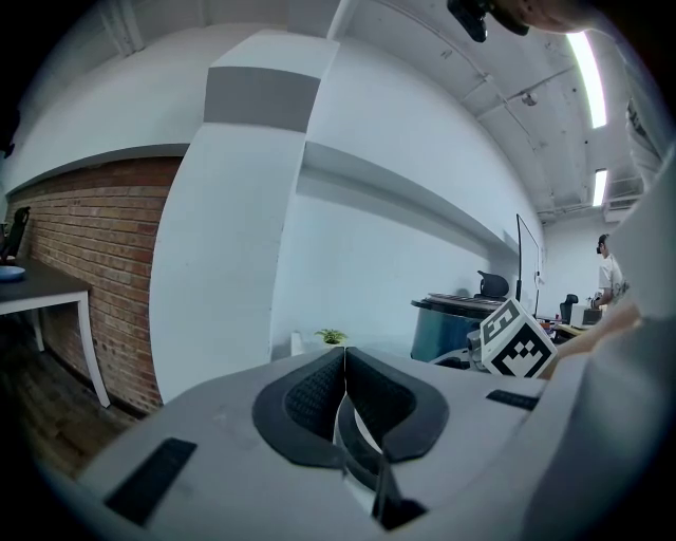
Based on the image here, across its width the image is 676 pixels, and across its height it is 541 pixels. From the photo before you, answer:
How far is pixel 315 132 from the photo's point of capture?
0.493 meters

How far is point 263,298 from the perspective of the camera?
41.8 centimetres

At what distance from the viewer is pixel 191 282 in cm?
35.3

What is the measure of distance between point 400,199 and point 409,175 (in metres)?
0.173

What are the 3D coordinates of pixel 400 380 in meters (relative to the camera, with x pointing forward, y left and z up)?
(0.060, -0.027, -0.049)

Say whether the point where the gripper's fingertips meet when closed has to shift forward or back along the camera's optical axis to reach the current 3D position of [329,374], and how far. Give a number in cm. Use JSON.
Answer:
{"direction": "back", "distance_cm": 3.0}

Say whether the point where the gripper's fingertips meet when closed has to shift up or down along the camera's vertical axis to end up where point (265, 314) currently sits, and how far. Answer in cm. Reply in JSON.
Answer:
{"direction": "down", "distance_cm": 7.2}

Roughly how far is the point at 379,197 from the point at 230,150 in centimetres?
66.8

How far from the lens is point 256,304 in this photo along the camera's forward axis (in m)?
0.411

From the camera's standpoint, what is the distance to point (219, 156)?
0.371m

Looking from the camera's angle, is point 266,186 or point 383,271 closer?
point 266,186

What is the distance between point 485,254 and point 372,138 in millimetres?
1316

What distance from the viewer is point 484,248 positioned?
3.616 ft

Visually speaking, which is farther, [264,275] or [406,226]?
[406,226]

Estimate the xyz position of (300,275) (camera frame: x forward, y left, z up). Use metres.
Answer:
(0.638, 0.162, -0.022)

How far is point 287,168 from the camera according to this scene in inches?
17.35

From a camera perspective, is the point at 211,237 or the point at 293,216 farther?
the point at 293,216

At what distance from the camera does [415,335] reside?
420mm

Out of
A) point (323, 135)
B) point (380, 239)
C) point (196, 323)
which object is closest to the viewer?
point (196, 323)

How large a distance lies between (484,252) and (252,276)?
164.3 centimetres

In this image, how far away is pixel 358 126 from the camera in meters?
0.554

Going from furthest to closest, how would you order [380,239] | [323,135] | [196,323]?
[380,239], [323,135], [196,323]

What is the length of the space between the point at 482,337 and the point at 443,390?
16.3 cm

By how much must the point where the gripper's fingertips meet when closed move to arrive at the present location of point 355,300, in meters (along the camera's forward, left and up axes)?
(0.604, -0.060, -0.087)

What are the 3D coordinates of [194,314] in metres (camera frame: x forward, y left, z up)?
(0.353, 0.413, -0.127)

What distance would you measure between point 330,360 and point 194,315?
1.625ft

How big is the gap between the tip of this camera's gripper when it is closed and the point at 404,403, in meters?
0.060
